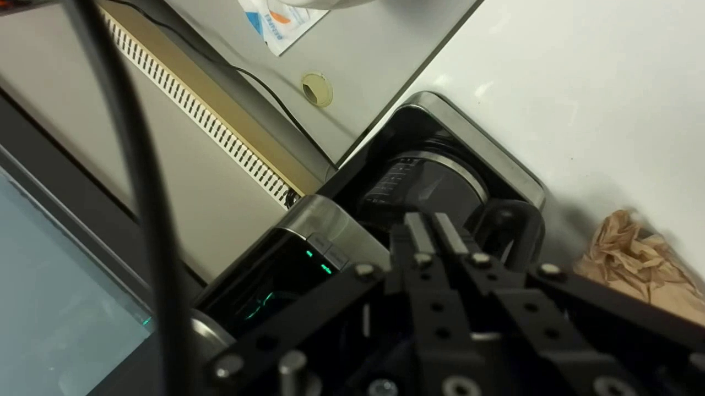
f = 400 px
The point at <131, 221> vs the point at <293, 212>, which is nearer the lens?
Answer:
the point at <293, 212>
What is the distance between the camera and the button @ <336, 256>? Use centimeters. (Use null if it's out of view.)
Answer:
approx. 28.6 centimetres
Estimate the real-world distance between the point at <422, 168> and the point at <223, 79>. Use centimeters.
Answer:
approx. 52.4 centimetres
